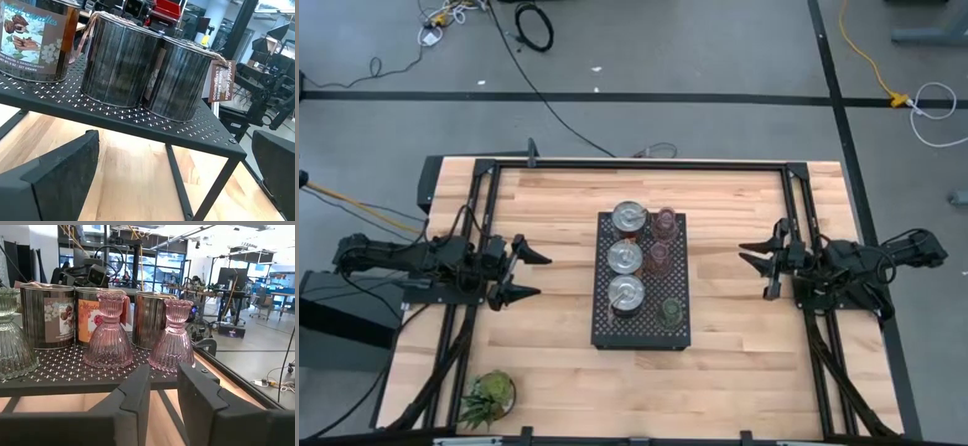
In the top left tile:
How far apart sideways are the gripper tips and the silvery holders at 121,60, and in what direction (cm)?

left: 5.2

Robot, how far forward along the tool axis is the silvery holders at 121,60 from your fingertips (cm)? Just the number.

13.8

